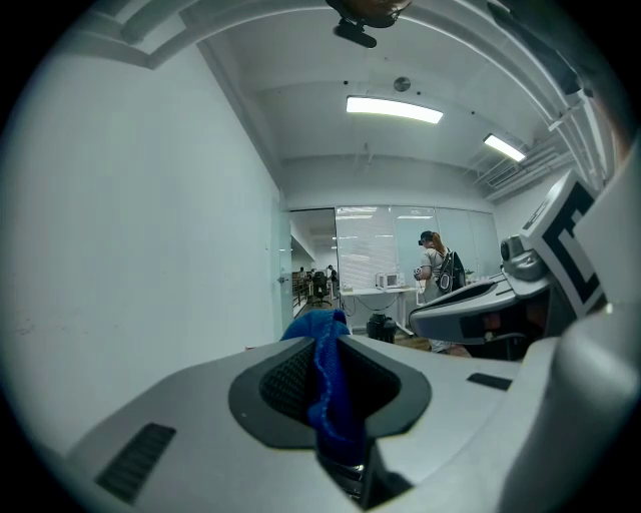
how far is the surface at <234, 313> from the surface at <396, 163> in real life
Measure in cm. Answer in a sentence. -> The estimated distance from the surface at <234, 313> to the surface at <396, 163> is 355.8 centimeters.
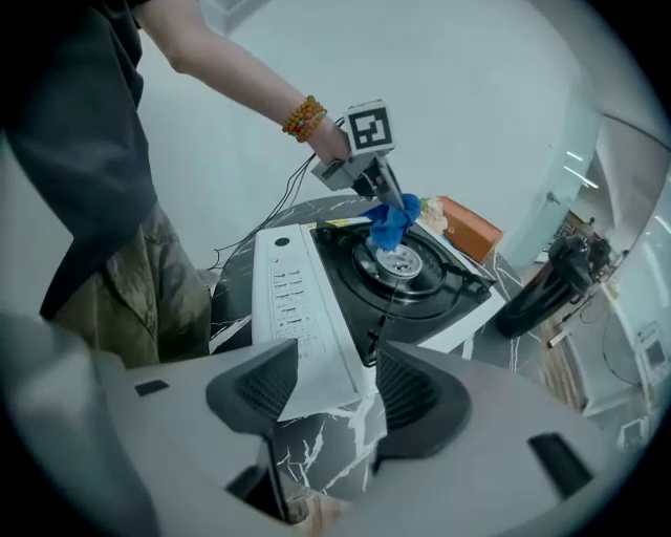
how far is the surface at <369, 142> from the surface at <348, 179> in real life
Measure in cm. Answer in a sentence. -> The estimated distance from the surface at <369, 142> to the surface at <348, 179> is 7.5 centimeters.
